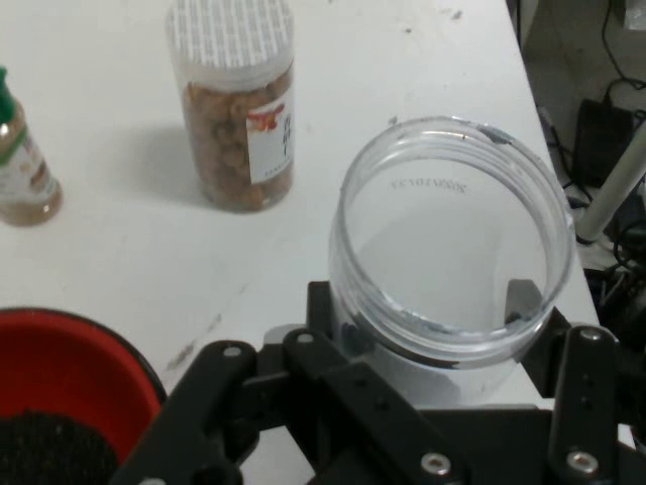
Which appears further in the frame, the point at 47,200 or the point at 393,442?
the point at 47,200

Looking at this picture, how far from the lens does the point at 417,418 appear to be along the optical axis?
10.4cm

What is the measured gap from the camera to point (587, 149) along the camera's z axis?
43.94 inches

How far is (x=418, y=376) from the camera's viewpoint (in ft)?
0.543

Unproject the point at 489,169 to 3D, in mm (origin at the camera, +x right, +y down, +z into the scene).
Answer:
(51, -22, 187)

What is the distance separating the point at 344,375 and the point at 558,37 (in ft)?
4.491

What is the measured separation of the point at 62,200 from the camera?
38.7 cm

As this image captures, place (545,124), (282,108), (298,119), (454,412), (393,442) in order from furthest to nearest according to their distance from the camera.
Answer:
1. (545,124)
2. (298,119)
3. (282,108)
4. (454,412)
5. (393,442)

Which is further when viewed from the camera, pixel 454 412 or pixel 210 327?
pixel 210 327

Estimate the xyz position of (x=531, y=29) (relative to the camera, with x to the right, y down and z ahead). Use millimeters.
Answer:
(445, -454, 1319)

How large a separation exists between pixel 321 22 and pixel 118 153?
19.4 centimetres

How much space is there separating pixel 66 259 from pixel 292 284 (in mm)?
135

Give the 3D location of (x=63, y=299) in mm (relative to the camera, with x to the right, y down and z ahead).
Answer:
(-149, 33, 352)

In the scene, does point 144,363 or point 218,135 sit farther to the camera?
point 218,135

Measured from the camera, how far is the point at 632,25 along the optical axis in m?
1.321

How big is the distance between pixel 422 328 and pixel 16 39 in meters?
0.439

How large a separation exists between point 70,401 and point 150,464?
23.1 cm

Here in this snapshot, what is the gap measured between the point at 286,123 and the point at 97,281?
0.143m

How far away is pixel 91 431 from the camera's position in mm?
302

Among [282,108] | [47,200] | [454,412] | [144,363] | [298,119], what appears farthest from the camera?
[298,119]

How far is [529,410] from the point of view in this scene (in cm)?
11.9

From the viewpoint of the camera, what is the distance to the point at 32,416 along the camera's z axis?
11.99 inches

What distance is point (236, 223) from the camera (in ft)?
1.256
